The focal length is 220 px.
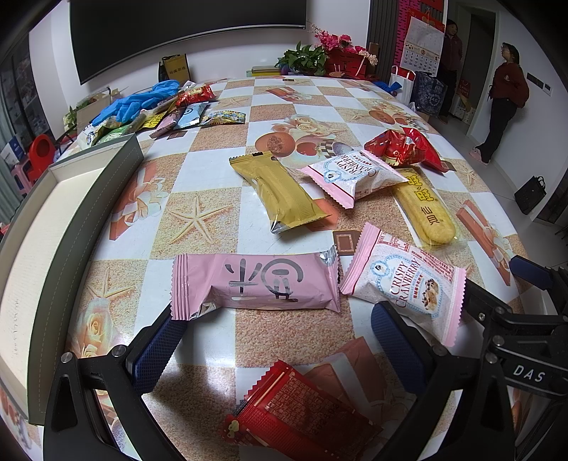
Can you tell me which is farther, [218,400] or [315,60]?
[315,60]

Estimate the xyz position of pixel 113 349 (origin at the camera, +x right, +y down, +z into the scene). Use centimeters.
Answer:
(-6.8, 4.4, 6.2)

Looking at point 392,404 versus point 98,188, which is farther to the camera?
point 98,188

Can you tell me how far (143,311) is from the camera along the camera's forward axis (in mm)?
107

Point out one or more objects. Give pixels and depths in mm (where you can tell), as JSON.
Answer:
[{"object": "Crispy Cranberry packet", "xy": [408, 283], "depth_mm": 97}, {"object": "gold bar packet", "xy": [280, 191], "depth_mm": 140}, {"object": "pink packet", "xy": [256, 283], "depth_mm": 104}, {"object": "open grey box", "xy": [88, 198]}, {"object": "yellow rice-cracker packet", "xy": [426, 209], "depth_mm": 137}, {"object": "red packet", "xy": [298, 415], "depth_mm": 68}]

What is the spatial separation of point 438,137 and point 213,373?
0.40 m

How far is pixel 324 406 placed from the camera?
0.07 m

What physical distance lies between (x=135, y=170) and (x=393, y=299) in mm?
256

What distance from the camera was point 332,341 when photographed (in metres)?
0.10

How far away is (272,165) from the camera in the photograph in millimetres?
161

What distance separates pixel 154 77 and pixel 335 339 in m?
1.91

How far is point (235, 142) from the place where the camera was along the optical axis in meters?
0.21

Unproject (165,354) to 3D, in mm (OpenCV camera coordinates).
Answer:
(-51, 51, 80)

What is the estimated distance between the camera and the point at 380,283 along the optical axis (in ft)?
0.33

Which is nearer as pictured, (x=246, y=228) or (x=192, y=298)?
(x=192, y=298)

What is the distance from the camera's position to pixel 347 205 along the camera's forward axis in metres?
0.13

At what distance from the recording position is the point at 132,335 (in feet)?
0.32

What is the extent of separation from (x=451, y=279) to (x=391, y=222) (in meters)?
0.06
